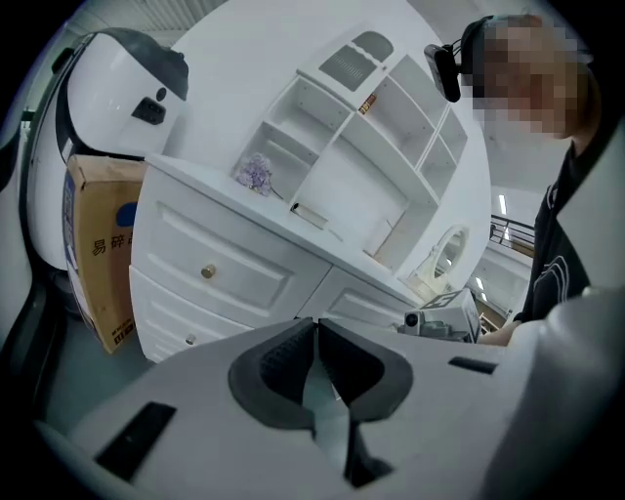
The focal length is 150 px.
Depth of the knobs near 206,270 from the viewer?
0.209 m.
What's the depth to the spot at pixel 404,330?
0.164 m.
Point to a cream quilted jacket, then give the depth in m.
No cream quilted jacket in view.
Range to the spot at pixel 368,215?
0.870 m.
